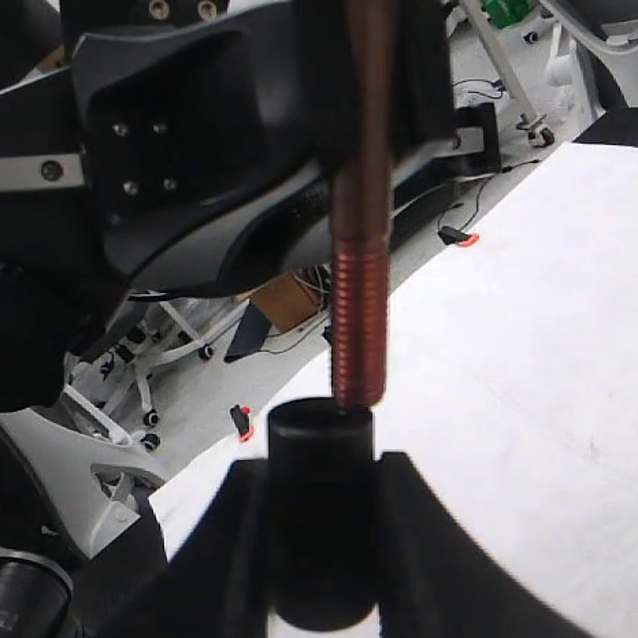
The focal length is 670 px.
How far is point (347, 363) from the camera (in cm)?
10.2
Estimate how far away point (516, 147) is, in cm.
236.7
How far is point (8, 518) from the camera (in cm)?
113.8
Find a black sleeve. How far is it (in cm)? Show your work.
Location: (321, 533)
Edges: (321, 399), (321, 631)
Size in pixels = 631 − 399 = 232 px
Physical size ≈ 3.5 cm
Distance from the camera = focal length × physical size ÷ size in pixels = 670 × 3.5 ÷ 232 = 10.1 cm
